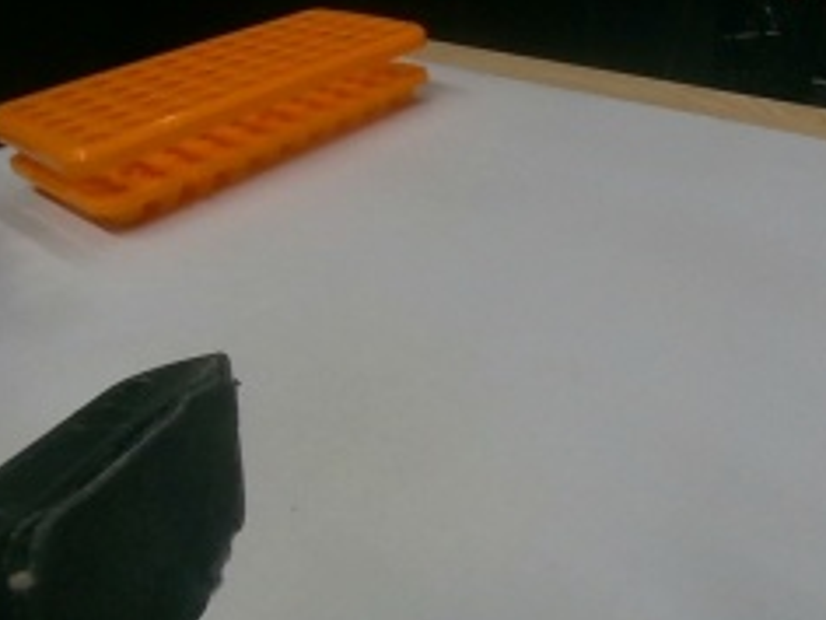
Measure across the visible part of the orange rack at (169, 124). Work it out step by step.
True size ~ 23.3 cm
Edges: (25, 177), (396, 63)
Size in the image = sqrt((396 - 25)**2 + (177 - 63)**2) = 388 px
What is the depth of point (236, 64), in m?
0.466
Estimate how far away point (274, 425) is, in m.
0.266
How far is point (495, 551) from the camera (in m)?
0.216
